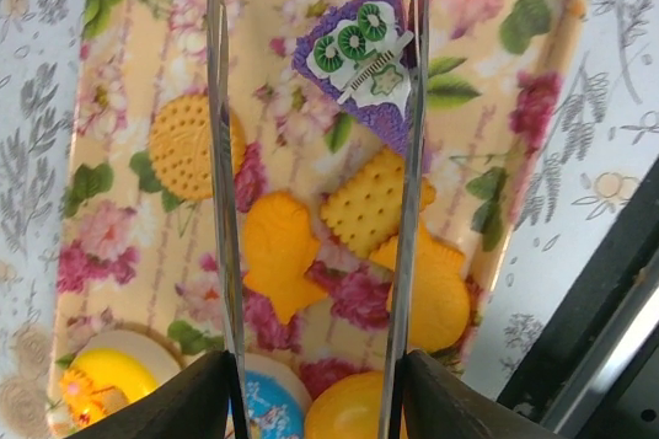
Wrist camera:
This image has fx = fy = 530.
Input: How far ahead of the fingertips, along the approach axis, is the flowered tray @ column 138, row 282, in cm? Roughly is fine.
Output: approx. 11 centimeters
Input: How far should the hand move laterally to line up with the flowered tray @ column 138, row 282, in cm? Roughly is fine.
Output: left 10 centimeters
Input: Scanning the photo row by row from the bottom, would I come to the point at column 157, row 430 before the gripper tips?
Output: yes
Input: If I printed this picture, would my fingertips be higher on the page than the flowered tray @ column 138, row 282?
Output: no
